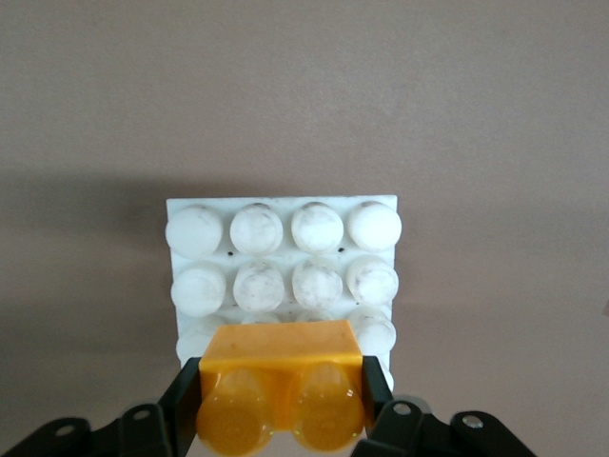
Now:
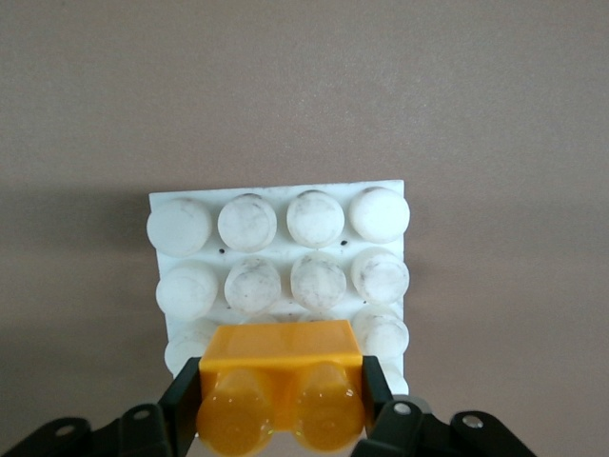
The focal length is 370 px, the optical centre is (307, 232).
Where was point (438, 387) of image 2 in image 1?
[419, 381]
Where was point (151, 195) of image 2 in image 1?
[169, 201]
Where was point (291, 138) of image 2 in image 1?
[298, 154]
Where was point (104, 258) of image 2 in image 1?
[121, 256]
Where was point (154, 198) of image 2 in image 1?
[171, 204]
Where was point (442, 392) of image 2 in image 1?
[423, 386]
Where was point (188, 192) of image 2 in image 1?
[202, 199]
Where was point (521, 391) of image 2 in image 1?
[493, 386]
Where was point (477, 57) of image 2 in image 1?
[467, 88]
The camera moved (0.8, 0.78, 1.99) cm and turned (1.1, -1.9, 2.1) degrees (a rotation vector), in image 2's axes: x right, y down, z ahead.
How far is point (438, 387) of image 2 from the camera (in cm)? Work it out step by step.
Match in image 1: (419, 381)
Lens distortion: small
Without the rotation = (419, 381) rotated by (-1.1, 1.9, -2.1) degrees = (439, 386)
Disparity in x = 439 - 438 = 1 px, too small to triangulate
Depth ≈ 22.2 cm
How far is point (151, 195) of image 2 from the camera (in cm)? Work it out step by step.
Match in image 1: (169, 201)
Lens distortion: small
Without the rotation = (169, 201) rotated by (-1.1, 1.9, -2.1) degrees = (182, 213)
Disparity in x = 182 - 151 = 31 px
Pixels from centre = 182 - 307 = -125 px
Depth = (focal length × move right - pixels from centre × move ahead) / disparity = (370 × 0.8 - (-125) × 1.99) / 31 = (296 - (-248.75)) / 31 = 544.75 / 31 = 17.6 cm
